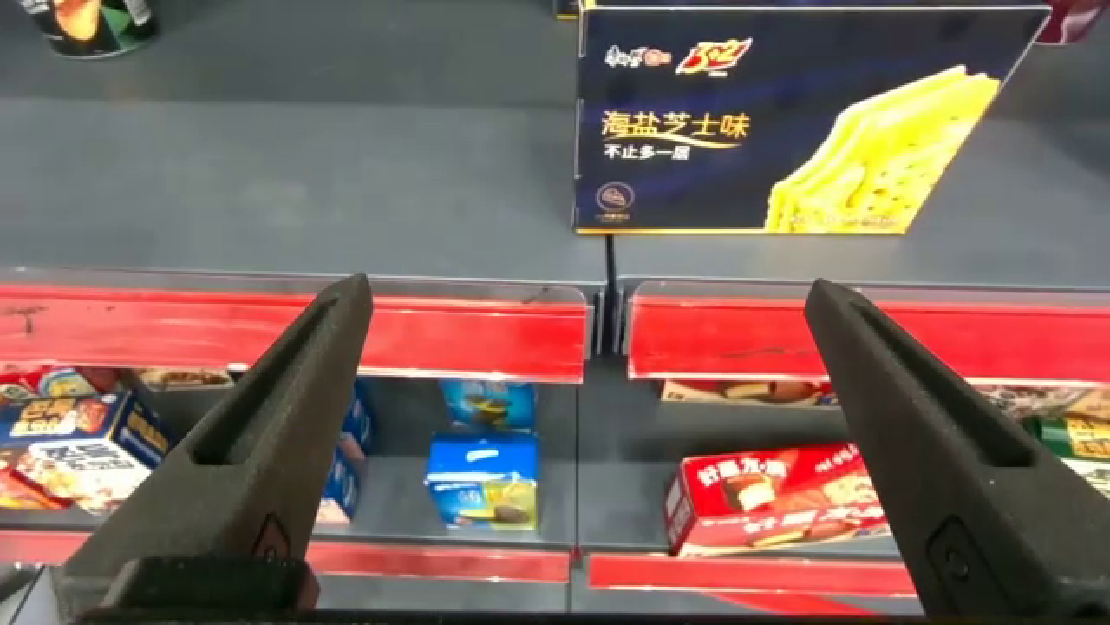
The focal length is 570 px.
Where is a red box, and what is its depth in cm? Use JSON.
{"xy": [762, 495], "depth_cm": 48.0}
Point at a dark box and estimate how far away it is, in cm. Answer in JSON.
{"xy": [798, 120], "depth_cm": 21.7}
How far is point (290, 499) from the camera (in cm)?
8.3
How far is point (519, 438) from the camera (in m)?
0.534
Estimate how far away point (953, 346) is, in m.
0.251
